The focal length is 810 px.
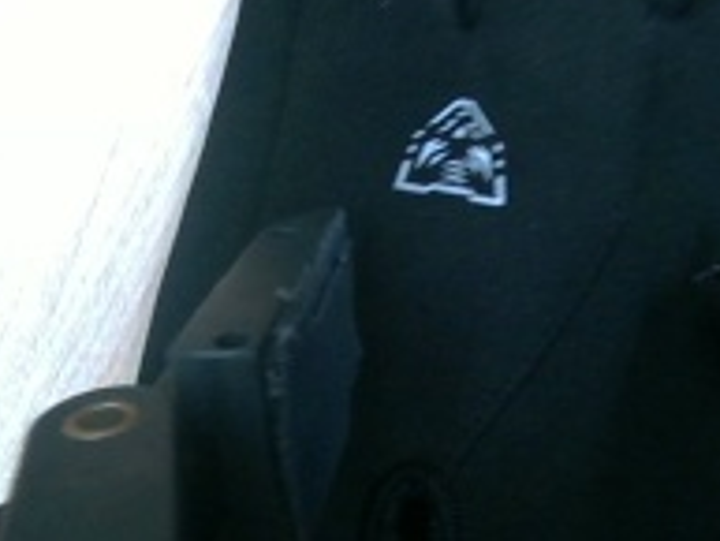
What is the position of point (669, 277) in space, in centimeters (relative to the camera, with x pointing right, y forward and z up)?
(4.0, 10.1, -0.1)

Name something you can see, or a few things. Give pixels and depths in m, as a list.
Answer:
- white triangular logo (456,154): 0.104 m
- black glove (602,65): 0.105 m

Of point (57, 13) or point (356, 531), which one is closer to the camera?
point (356, 531)

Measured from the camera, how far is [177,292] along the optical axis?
0.419ft

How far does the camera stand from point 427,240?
102 mm

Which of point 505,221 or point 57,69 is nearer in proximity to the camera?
point 505,221

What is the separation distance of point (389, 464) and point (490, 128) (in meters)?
0.044

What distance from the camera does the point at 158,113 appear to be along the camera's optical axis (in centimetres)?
13.6

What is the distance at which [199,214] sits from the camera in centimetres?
13.0

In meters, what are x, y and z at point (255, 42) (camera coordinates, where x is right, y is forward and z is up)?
(-0.014, 0.120, 0.032)

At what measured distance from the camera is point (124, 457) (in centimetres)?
6.7

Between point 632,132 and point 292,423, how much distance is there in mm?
60

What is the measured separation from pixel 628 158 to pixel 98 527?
0.249ft

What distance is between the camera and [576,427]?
9.6 centimetres

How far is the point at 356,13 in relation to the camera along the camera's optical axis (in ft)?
0.358

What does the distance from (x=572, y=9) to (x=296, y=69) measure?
38mm

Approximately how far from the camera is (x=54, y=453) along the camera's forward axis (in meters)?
0.068
